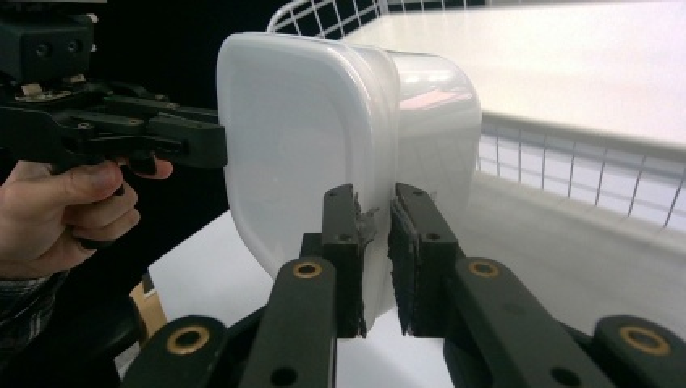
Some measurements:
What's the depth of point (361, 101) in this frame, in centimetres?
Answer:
10.4 centimeters.
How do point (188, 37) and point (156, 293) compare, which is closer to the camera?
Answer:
Point (156, 293).
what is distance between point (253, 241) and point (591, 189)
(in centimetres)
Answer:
35.1 centimeters.
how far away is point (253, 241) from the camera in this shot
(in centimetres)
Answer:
20.6 centimeters.
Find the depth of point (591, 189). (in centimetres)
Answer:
36.4 centimeters.
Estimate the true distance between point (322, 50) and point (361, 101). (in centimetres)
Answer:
2.8 centimeters.
